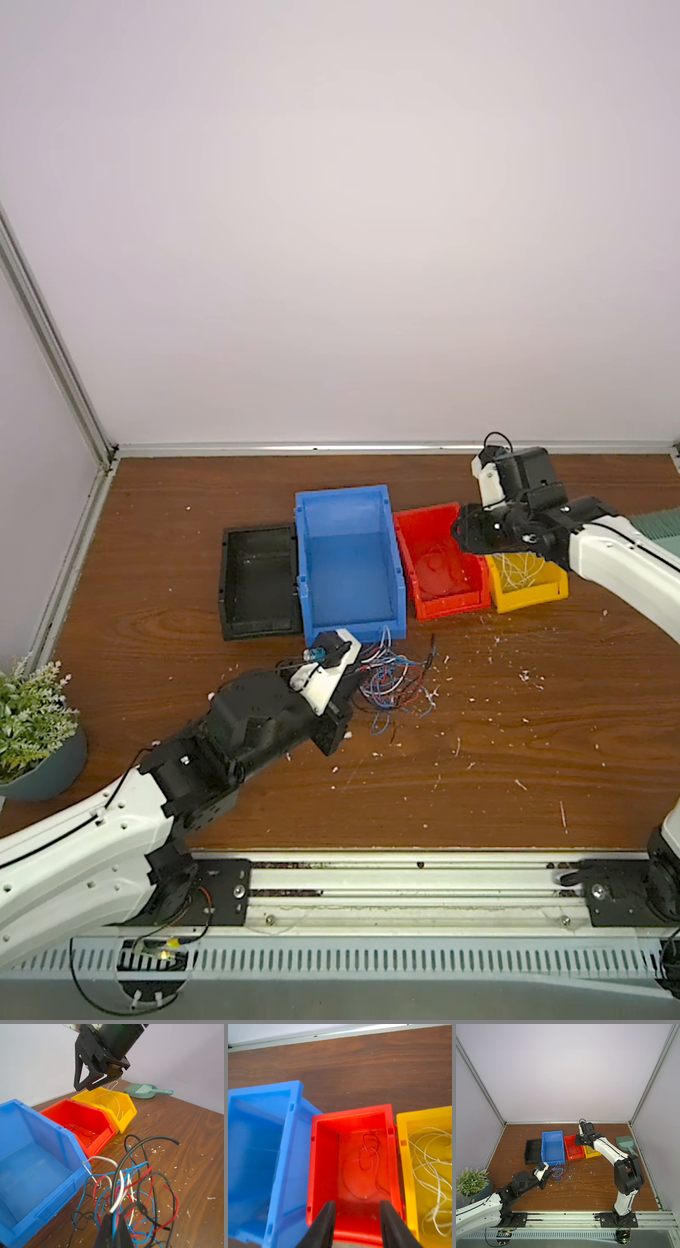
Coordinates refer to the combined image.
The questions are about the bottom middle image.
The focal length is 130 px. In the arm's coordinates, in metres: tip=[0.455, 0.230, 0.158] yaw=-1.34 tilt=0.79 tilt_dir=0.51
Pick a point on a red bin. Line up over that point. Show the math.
Red bin: pixel (322, 1160)
Where the gripper would land: (373, 1190)
Offset right in the picture: about -0.071 m
Offset up in the picture: about 0.044 m
Picture right, in the arm's axes = (cos(yaw), sin(yaw)) = (cos(-1.34), sin(-1.34)) = (0.229, -0.973)
Picture up, in the arm's axes = (-sin(yaw), cos(yaw)) = (0.973, 0.229)
Move = offset right * picture right + offset up * picture up = -0.071 * (0.229, -0.973) + 0.044 * (0.973, 0.229) = (0.027, 0.079) m
Target = tip + move = (0.455, 0.230) + (0.027, 0.079) = (0.482, 0.309) m
Length of the move = sqrt(0.027^2 + 0.079^2) = 0.083 m
Lined up before the move (within 0.02 m)? 0.083 >= 0.02, so no
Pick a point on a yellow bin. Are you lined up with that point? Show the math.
Yellow bin: pixel (403, 1160)
Where the gripper would land: (373, 1190)
Offset right in the picture: about 0.046 m
Offset up in the picture: about 0.038 m
Picture right, in the arm's axes = (cos(yaw), sin(yaw)) = (cos(-1.34), sin(-1.34)) = (0.229, -0.973)
Picture up, in the arm's axes = (-sin(yaw), cos(yaw)) = (0.973, 0.229)
Move = offset right * picture right + offset up * picture up = 0.046 * (0.229, -0.973) + 0.038 * (0.973, 0.229) = (0.048, -0.036) m
Target = tip + move = (0.455, 0.230) + (0.048, -0.036) = (0.503, 0.194) m
Length of the move = sqrt(0.048^2 + (-0.036)^2) = 0.060 m
Lined up (within 0.02 m)? 0.060 >= 0.02, so no
